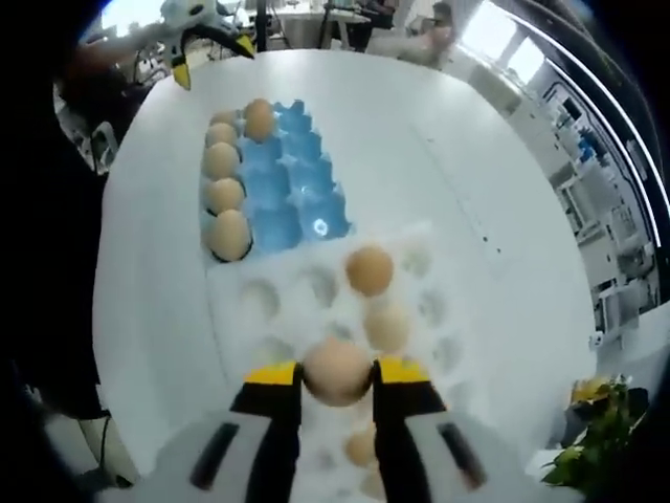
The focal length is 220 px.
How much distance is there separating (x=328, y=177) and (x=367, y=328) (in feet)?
0.518

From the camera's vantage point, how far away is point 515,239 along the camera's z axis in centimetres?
29.9

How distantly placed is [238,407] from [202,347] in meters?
0.147

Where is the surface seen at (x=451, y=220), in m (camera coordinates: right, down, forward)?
(0.158, -0.052, 0.274)

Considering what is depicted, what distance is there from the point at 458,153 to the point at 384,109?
0.163m

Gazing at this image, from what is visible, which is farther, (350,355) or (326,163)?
(326,163)

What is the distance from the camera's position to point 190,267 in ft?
0.627

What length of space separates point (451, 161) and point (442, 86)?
1.478ft

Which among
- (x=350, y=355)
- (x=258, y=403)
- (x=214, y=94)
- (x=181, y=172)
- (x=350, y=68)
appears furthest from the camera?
(x=350, y=68)

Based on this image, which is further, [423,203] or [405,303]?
[423,203]

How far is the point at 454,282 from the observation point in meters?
0.242

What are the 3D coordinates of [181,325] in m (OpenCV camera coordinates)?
(-0.154, 0.066, 0.170)

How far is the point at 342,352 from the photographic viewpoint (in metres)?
0.105

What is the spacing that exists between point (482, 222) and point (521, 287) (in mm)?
131

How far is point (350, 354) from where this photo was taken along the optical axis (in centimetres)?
10.4

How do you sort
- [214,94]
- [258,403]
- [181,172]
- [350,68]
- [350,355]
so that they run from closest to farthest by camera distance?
[258,403]
[350,355]
[181,172]
[214,94]
[350,68]

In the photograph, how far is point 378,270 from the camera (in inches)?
6.90

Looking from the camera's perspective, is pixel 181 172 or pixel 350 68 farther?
pixel 350 68

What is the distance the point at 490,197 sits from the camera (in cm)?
31.9

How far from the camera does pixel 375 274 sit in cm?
17.5

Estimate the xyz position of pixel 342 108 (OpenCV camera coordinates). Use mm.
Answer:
(9, -261, 320)

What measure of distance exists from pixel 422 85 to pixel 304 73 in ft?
1.118

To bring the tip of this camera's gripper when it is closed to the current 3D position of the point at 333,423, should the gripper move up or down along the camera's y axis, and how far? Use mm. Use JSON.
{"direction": "down", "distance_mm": 81}

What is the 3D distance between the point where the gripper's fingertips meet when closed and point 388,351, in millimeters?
56

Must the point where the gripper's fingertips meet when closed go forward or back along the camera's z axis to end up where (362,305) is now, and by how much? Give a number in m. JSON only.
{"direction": "forward", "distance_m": 0.053}

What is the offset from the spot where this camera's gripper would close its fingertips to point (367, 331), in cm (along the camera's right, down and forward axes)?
(1.4, 0.5, 4.6)

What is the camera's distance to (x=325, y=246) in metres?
0.193
